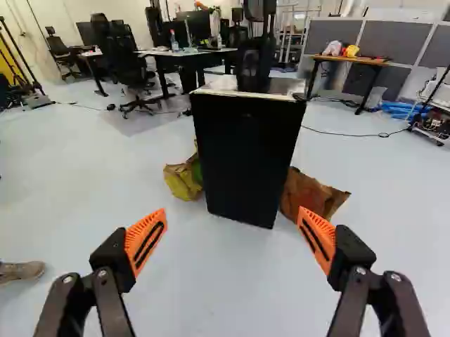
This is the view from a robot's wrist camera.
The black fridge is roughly 457 millimetres across.
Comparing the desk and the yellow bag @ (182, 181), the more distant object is the desk.
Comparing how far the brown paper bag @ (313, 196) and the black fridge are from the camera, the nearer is the black fridge.
